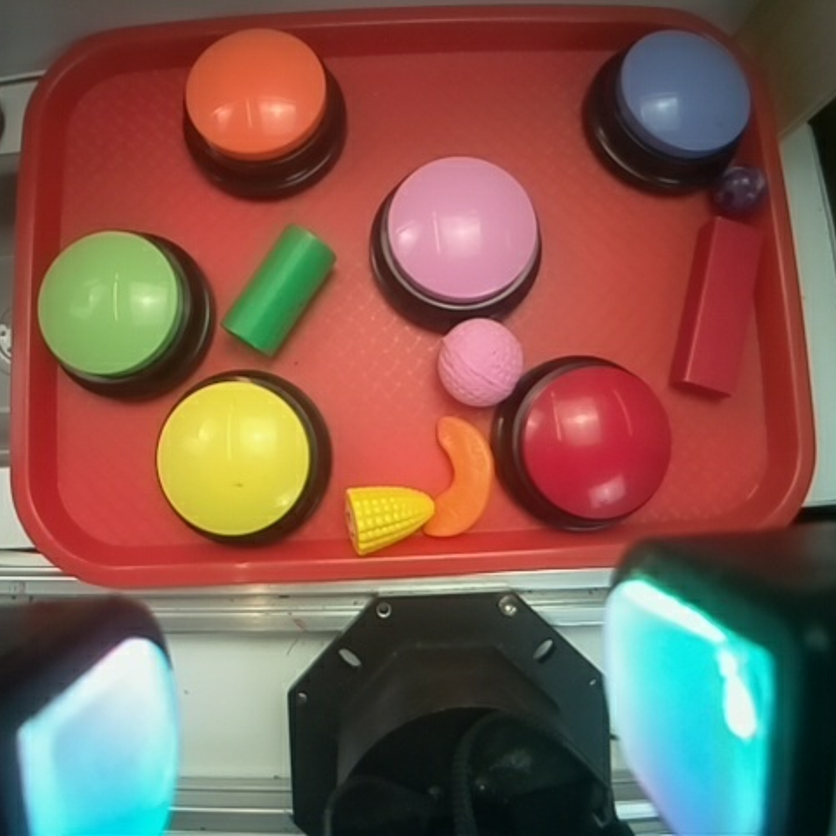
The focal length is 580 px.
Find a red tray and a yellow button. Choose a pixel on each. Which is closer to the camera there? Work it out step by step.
Red tray: at (56, 505), depth: about 28.7 cm
Yellow button: at (235, 458), depth: about 25.7 cm
Comparison: 25.7 < 28.7
Closer to the camera: yellow button
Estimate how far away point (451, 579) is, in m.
0.281
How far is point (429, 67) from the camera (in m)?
0.313
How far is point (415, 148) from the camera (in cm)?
30.9
